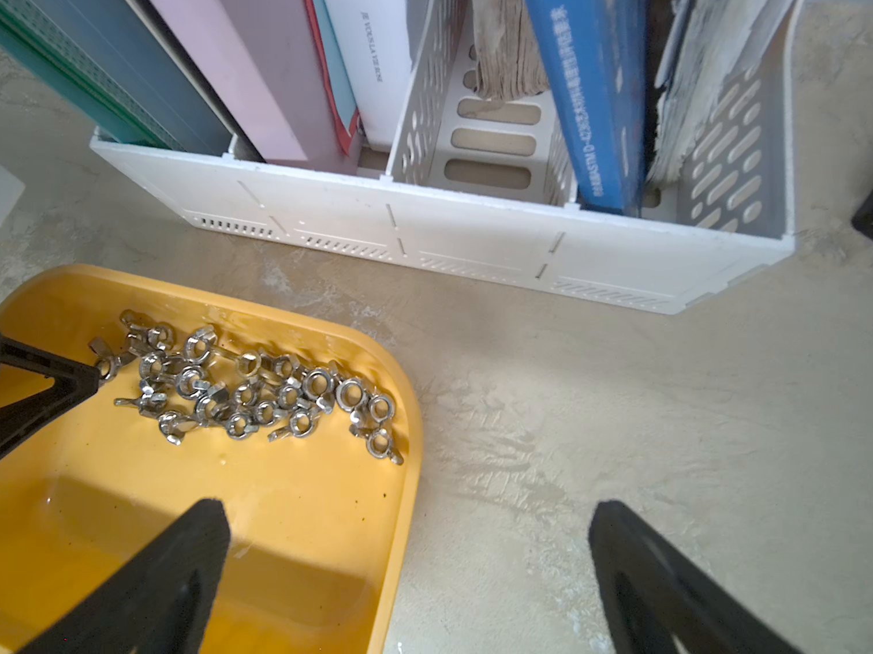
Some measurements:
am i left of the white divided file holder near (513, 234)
Yes
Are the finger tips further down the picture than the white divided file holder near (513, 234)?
Yes
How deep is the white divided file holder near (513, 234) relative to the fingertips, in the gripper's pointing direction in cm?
11.8 cm
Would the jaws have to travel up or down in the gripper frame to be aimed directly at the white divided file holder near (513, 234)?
Up
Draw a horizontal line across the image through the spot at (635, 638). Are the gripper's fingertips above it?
Yes
